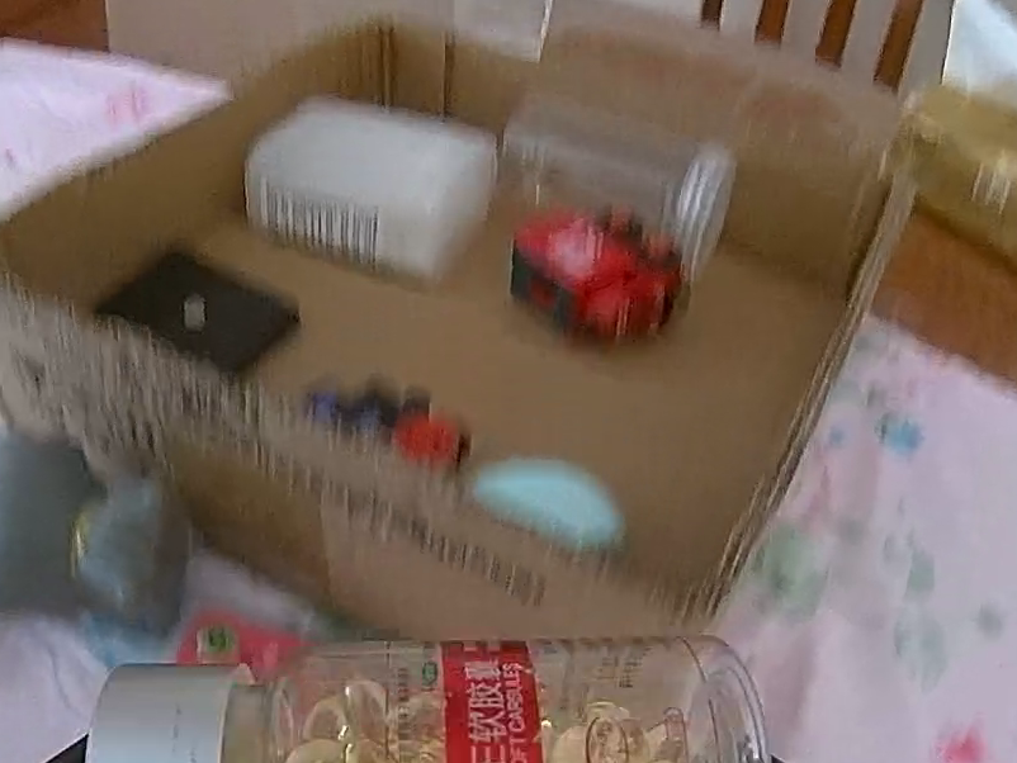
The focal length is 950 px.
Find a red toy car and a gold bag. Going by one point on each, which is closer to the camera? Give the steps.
Red toy car: pixel (597, 273), depth ≈ 31.8 cm
Gold bag: pixel (984, 170), depth ≈ 40.5 cm
Compare the depths: 31.8 < 40.5
Closer to the camera: red toy car
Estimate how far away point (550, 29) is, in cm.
56.4
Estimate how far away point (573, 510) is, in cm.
25.9
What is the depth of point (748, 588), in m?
0.287
